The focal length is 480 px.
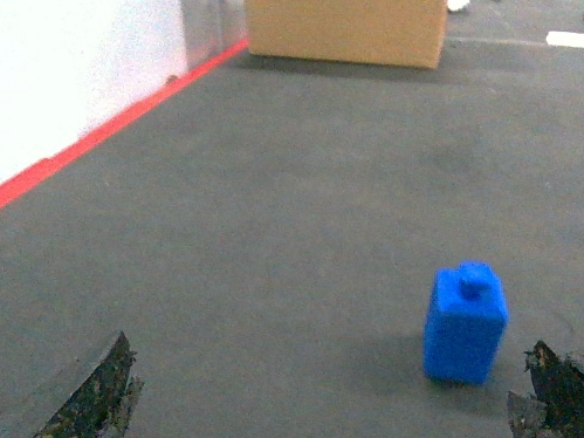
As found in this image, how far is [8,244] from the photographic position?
519 millimetres

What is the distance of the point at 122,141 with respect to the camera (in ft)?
2.490

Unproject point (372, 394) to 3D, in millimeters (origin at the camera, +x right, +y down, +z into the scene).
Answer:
(60, 130, 342)

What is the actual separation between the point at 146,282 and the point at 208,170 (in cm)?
24.9

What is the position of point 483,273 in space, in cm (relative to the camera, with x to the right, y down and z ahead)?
(12.9, 3.7, 31.5)

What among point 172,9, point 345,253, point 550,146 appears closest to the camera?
point 345,253

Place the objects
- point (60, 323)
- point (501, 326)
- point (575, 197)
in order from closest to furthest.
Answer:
point (501, 326) → point (60, 323) → point (575, 197)

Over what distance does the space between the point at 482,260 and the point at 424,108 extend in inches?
18.64

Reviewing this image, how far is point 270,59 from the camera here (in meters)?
1.197

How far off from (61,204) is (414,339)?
0.456 meters

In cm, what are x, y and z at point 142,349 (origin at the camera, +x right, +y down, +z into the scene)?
(-12.3, 10.8, 38.3)

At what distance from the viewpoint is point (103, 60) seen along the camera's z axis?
0.819m

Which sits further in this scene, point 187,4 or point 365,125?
point 187,4

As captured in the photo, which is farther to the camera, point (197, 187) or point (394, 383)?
point (197, 187)

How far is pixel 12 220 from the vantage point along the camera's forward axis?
561 mm

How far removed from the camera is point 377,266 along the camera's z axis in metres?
0.471

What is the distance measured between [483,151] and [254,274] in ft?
1.443

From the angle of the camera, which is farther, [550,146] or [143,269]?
[550,146]

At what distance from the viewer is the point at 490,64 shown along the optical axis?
1142 mm

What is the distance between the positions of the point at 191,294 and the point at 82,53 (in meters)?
0.526

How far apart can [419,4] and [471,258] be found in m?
0.757

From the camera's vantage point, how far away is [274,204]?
58.1 cm

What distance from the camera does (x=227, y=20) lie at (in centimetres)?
129.4
